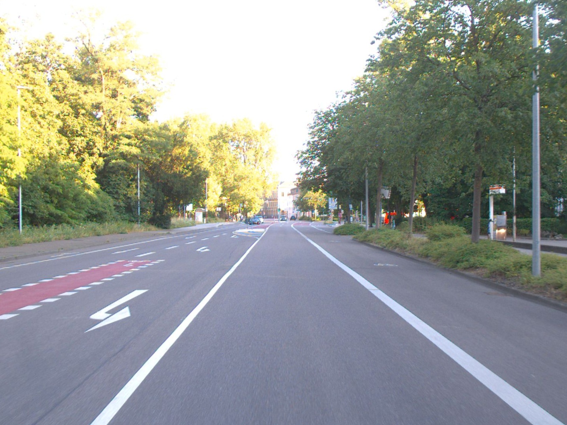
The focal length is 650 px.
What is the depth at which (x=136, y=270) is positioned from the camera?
18.5 metres

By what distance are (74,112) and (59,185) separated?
668 inches

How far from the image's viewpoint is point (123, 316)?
979 cm

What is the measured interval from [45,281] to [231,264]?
19.1 ft

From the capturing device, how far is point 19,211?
41230 mm

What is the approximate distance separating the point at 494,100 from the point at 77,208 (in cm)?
3843

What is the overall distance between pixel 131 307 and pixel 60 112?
168 feet

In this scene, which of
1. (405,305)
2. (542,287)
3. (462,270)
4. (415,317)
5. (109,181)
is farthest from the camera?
(109,181)

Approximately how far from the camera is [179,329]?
28.2 feet

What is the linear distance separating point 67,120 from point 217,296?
52.9m

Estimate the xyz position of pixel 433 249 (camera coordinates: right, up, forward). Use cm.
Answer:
(514, -121, 2216)

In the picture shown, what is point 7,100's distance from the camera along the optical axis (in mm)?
33784

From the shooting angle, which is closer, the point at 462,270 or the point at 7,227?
the point at 462,270

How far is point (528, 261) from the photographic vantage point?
15.6 metres

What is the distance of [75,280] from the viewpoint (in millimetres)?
15622

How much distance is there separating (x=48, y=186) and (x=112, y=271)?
86.7 feet

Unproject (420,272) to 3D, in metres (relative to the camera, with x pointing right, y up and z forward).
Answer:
(3.88, -1.61, 18.39)

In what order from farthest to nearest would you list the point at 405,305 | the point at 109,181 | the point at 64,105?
the point at 109,181
the point at 64,105
the point at 405,305

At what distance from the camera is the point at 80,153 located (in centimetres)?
6751

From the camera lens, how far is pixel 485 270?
17.1 m

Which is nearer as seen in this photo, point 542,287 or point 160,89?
point 542,287

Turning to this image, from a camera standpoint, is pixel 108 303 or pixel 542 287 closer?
pixel 108 303

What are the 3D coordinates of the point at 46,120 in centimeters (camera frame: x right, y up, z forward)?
(-1724, 637, 4770)
